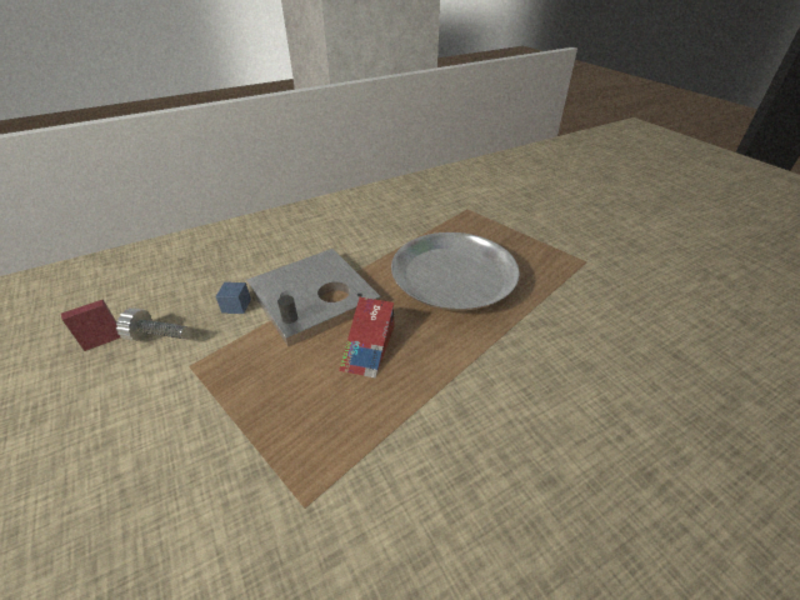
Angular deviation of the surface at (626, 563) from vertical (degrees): 90
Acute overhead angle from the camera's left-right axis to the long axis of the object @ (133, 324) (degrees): 12
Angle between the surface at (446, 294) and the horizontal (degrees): 0
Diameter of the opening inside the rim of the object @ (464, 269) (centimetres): 17
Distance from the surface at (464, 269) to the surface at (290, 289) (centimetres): 24
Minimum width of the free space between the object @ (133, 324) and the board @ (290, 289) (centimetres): 9
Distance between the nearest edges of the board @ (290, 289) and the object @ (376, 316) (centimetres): 1
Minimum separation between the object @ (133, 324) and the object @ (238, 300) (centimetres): 5
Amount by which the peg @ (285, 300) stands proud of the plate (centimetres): 3
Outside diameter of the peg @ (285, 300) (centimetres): 2
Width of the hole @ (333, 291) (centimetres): 4
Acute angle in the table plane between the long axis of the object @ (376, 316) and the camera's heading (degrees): 14
